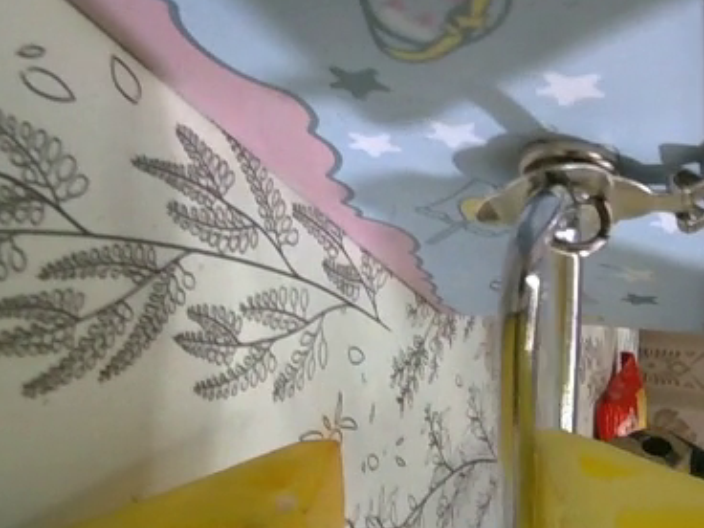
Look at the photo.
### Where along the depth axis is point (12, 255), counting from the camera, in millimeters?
71 mm

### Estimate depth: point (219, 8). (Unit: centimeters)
6.7 cm

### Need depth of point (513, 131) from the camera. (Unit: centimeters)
7.8 cm

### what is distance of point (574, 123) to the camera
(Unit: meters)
0.073 m

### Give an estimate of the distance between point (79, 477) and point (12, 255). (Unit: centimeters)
2.5 cm

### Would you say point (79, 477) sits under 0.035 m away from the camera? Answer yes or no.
no

